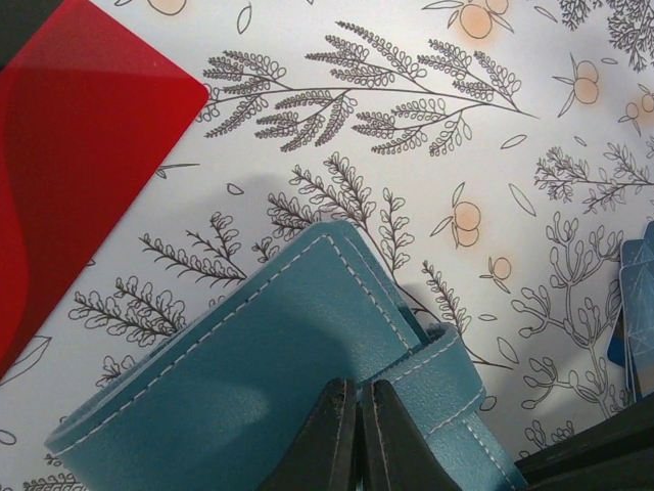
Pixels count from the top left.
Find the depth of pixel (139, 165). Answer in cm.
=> approximately 10.6 centimeters
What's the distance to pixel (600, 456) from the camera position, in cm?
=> approximately 11.1 centimeters
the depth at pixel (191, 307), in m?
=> approximately 0.109 meters
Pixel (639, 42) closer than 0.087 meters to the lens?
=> no
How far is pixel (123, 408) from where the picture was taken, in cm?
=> approximately 9.3 centimeters
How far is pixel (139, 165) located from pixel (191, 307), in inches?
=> approximately 1.4 inches
